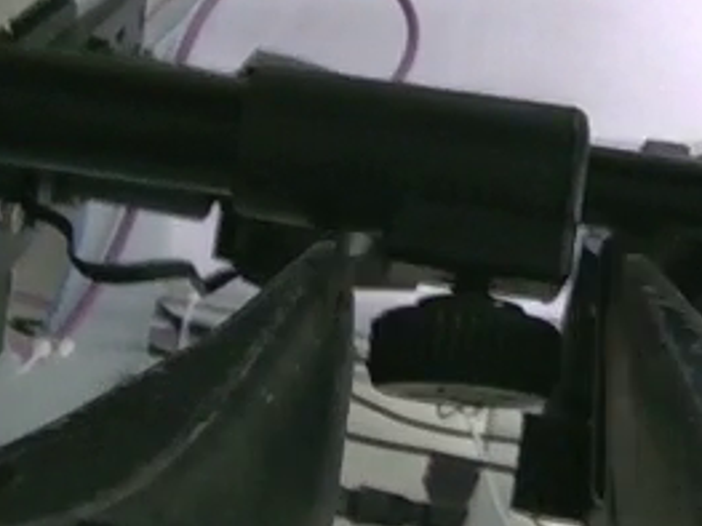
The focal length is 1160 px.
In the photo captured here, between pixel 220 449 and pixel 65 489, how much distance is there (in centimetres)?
1.3

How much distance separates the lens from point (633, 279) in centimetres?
12.6

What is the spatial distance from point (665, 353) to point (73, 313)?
0.496m

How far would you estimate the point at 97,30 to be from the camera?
49.5cm

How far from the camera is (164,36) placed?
67.3cm

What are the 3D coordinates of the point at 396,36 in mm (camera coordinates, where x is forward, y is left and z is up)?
(754, -31, 150)

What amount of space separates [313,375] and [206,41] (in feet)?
2.234

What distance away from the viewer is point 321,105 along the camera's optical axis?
12.6 cm

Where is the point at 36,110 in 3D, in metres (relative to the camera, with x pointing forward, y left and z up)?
(0.129, 0.033, 0.017)

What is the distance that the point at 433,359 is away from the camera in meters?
0.126

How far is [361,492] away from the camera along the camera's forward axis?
76.6cm

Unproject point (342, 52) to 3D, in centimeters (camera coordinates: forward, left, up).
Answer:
(76.4, 0.4, 14.0)

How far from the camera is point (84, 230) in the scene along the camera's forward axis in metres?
0.580

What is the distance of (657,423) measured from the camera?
91 millimetres

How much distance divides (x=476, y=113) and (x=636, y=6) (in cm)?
63.8

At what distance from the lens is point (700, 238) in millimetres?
136
